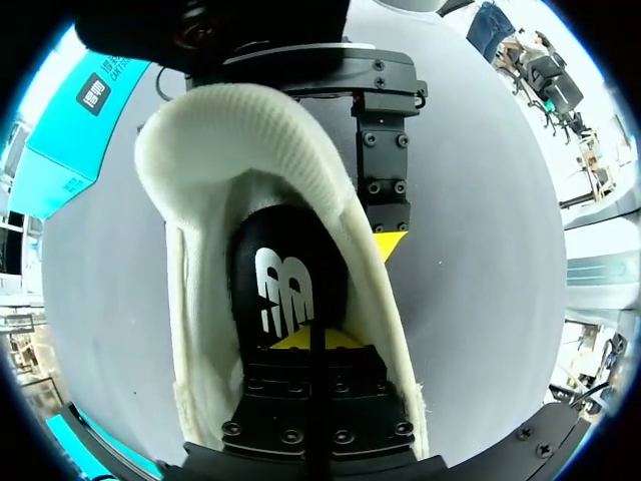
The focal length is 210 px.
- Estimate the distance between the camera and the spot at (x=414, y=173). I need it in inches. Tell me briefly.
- It's roughly 5.9 in from the lens.
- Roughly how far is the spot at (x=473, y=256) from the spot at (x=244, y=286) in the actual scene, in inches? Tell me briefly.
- It comes to 6.8 in.
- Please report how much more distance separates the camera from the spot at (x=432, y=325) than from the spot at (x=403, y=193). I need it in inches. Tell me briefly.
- The spot at (x=432, y=325) sits 2.0 in further back.
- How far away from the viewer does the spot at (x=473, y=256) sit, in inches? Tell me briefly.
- Roughly 5.6 in from the viewpoint.
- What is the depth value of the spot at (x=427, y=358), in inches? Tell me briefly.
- Its depth is about 5.2 in.
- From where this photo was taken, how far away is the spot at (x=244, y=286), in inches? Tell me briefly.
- 3.9 in or so.
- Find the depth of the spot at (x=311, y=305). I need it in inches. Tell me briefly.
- It's roughly 4.0 in from the lens.
